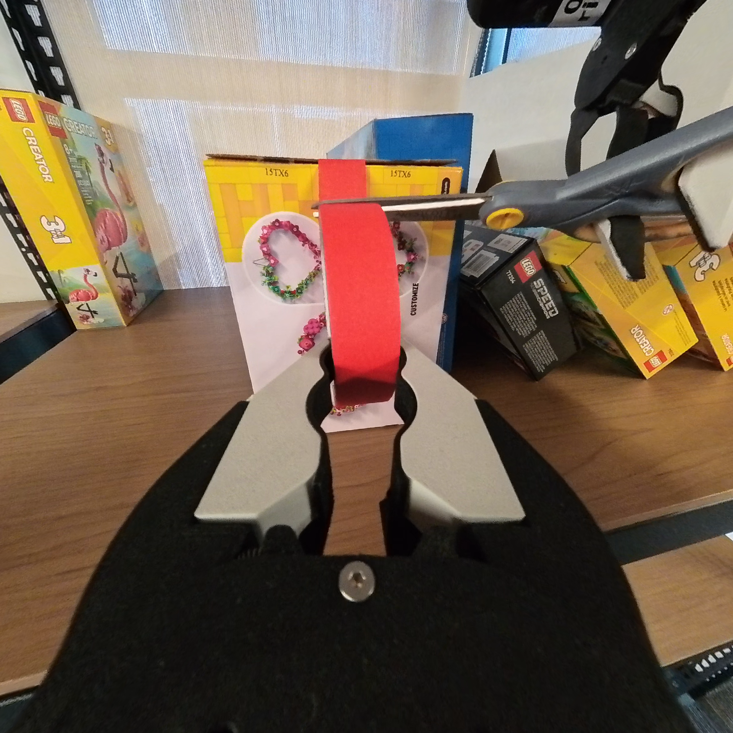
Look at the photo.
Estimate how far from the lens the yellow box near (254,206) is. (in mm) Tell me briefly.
I'd estimate 168 mm.
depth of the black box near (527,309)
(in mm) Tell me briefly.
279 mm from the camera.
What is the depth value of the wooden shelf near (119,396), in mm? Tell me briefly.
Estimated at 302 mm.
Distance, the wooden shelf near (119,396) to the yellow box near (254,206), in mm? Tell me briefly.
Close to 254 mm.
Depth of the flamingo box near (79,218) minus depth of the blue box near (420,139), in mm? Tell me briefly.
About 154 mm further away.
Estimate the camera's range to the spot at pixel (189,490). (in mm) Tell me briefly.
69 mm.
